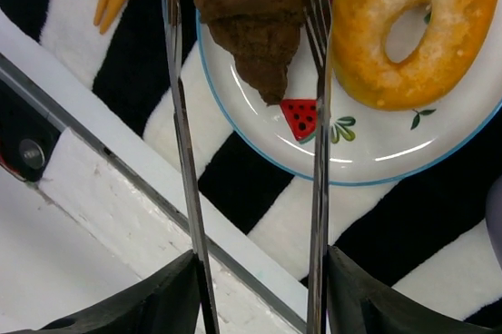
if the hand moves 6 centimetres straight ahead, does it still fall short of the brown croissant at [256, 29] Yes
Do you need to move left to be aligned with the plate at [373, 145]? No
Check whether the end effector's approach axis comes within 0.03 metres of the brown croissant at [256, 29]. No
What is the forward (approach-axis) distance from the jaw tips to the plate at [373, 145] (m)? Around 0.107 metres
